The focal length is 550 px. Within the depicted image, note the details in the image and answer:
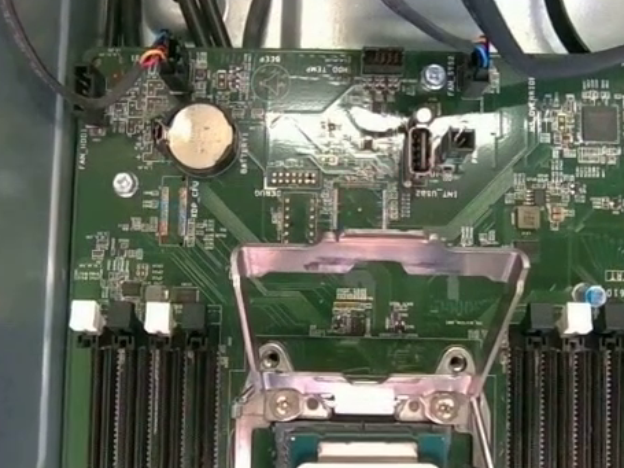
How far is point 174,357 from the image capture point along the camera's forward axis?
160 mm

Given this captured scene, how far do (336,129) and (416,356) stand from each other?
74mm

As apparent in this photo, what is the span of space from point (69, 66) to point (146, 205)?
48 millimetres

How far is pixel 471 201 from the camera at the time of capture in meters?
0.167

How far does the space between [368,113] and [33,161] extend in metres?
0.098

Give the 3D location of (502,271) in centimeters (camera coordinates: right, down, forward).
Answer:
(5.8, 1.1, 16.3)

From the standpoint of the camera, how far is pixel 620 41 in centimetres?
18.5

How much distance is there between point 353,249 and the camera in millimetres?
165

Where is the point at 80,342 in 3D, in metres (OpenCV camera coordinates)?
(-0.065, 0.031, 0.153)

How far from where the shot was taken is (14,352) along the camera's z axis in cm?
14.5

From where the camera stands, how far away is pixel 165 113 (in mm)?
174

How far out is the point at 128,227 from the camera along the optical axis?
0.558 feet

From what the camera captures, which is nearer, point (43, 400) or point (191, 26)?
point (43, 400)

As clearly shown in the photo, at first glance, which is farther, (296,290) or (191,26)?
(191,26)

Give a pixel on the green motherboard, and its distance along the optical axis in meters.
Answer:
[305,142], 0.171 meters

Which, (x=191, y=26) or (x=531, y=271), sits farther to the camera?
(x=191, y=26)

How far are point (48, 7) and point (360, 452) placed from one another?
0.156m

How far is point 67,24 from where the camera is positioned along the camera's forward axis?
0.172 metres
